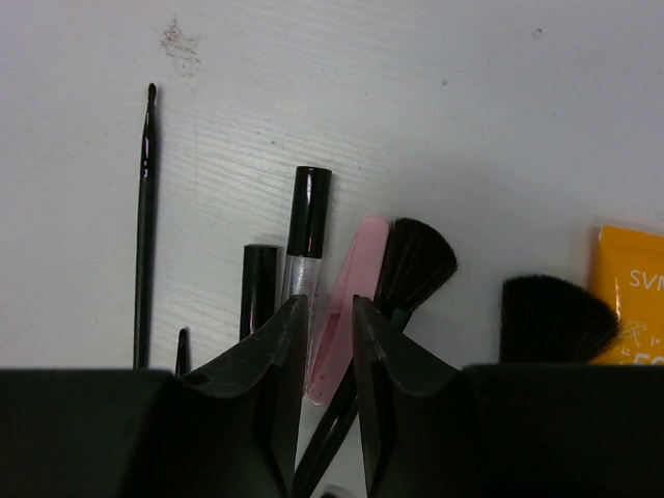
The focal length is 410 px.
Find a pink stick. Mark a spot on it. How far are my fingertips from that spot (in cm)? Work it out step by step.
Where the fingertips would meet: pixel (328, 304), depth ≈ 14.9 cm
Pink stick: pixel (353, 280), depth ≈ 16.2 cm
Forward = object depth - fingertip depth = 16.2 - 14.9 = 1.3 cm
Right of the fingertips ≈ 1.0 cm
Down from the fingertips ≈ -0.8 cm
Total distance = √(forward² + right² + down²) = √(1.3² + 1.0² + (-0.8)²) = 1.8 cm
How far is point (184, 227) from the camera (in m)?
0.168
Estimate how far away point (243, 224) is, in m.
0.166
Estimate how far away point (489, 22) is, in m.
0.154
